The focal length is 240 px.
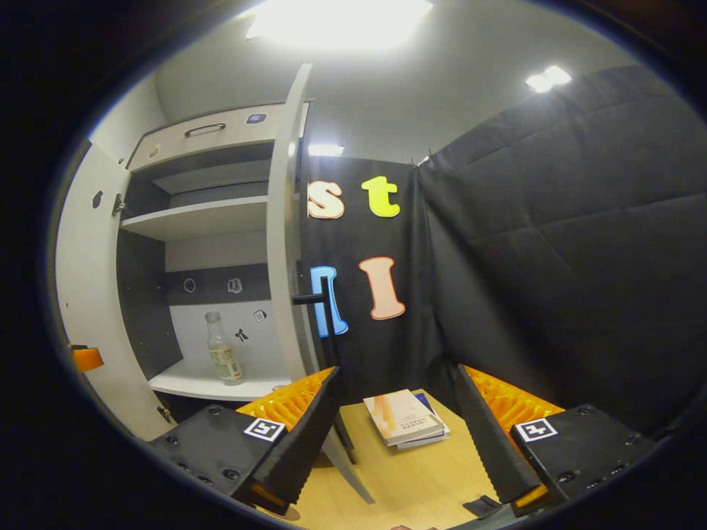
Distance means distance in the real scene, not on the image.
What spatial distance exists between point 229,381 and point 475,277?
946 mm

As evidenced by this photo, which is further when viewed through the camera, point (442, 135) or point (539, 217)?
point (442, 135)

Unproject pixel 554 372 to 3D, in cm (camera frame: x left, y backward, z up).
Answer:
(-61.9, -46.7, -39.8)

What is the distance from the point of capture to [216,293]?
2.248 ft

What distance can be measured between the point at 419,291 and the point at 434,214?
1.508ft

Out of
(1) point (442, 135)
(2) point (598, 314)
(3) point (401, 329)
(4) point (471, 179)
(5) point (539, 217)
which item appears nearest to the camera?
(2) point (598, 314)

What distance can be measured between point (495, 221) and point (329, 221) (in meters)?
0.700

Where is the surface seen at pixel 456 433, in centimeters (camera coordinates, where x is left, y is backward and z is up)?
(-27.7, -49.1, -59.1)

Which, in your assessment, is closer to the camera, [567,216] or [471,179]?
[567,216]

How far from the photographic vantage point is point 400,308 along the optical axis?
1062 mm

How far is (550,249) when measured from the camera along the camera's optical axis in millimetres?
525

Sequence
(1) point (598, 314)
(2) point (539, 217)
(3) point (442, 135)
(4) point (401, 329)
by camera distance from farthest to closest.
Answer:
(3) point (442, 135) → (4) point (401, 329) → (2) point (539, 217) → (1) point (598, 314)

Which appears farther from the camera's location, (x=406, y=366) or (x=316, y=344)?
(x=406, y=366)

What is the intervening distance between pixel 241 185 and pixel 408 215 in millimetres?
882

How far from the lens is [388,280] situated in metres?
1.075

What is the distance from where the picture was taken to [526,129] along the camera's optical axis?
544 millimetres

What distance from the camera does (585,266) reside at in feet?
1.349

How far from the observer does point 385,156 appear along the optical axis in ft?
4.821

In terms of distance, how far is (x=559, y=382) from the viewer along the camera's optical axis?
0.441 m

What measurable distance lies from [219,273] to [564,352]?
1.124 metres

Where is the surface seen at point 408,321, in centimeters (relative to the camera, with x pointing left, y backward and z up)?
(-25.4, -106.3, -30.4)

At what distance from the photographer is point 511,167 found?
2.121 ft

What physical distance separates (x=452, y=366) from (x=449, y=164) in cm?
113.5
